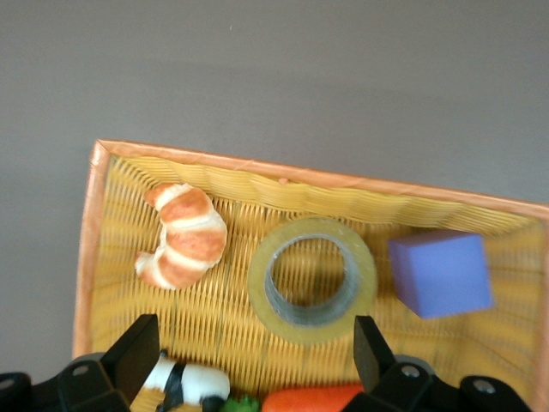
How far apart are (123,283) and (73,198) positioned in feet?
0.351

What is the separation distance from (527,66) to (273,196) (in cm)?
28.6

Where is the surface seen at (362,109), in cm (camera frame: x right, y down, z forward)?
(8.6, -10.1, 33.4)

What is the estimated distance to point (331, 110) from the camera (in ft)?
1.098

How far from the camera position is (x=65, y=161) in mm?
342

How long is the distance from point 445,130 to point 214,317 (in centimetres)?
30.0

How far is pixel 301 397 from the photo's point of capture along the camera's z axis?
0.319 meters

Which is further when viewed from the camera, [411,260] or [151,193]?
[151,193]

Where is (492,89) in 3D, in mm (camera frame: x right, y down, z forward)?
(216, -120, 330)

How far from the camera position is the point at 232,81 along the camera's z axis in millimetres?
336

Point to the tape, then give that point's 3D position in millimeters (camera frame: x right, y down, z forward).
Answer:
(314, 330), at (32, 104, 287)

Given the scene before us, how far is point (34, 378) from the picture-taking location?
13.81 inches

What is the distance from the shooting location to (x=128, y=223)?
1.026ft

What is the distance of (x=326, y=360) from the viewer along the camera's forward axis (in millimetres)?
337

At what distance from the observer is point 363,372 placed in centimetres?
13.5

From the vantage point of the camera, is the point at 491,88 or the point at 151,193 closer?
the point at 151,193

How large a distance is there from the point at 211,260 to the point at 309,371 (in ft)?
0.514

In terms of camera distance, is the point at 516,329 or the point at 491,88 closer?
the point at 516,329
